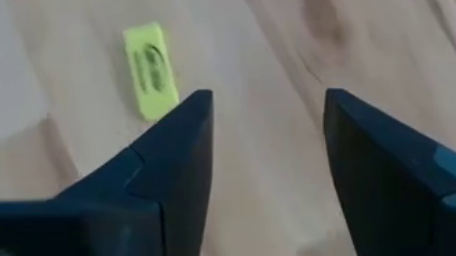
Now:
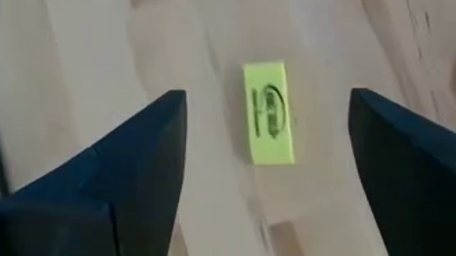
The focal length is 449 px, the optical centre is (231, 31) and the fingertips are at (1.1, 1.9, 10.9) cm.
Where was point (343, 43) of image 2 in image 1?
out of view
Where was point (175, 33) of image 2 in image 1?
[58, 13]
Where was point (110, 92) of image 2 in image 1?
[3, 80]
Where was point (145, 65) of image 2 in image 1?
[34, 47]
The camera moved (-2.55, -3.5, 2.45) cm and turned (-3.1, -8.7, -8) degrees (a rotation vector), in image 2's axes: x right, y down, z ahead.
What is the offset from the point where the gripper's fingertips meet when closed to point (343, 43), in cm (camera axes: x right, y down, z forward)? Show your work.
Same point in image 1: out of view, so can't triangulate
Estimated depth: about 21.4 cm
Right of the camera = (x - centre x) * depth / focal length = (343 - 231) * 21.4 / 449 = 5.3 cm
Down from the camera = (y - centre y) * depth / focal length = (43 - 31) * 21.4 / 449 = 0.6 cm
From the fingertips = (right, down, depth) - fingertips = (5.3, 0.6, 21.4) - (1.1, 1.9, 10.9) = (4.2, -1.3, 10.5) cm
Between the fingers? no
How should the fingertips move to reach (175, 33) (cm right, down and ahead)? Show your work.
Same point in image 1: (58, 13)
Lens distortion: small
With the camera's turn undone = (58, 13) rotated by (3.1, 8.7, 8) degrees = (137, -28)
Shift in y = -28 - 33 = -61 px
Pixels from centre = -28 - 31 = -59 px
Depth = (focal length * move down - pixels from centre * move ahead) / shift = (449 * (-3.5) - (-59) * 2.45) / (-61) = (-1571.5 - (-144.55)) / (-61) = -1426.95 / (-61) = 23.4 cm
Right of the camera = (x - centre x) * depth / focal length = (175 - 231) * 23.4 / 449 = -2.9 cm
Down from the camera = (y - centre y) * depth / focal length = (33 - 31) * 23.4 / 449 = 0.1 cm
From the fingertips = (right, down, depth) - fingertips = (-2.9, 0.1, 23.4) - (1.1, 1.9, 10.9) = (-4.0, -1.8, 12.5) cm
Between the fingers? no
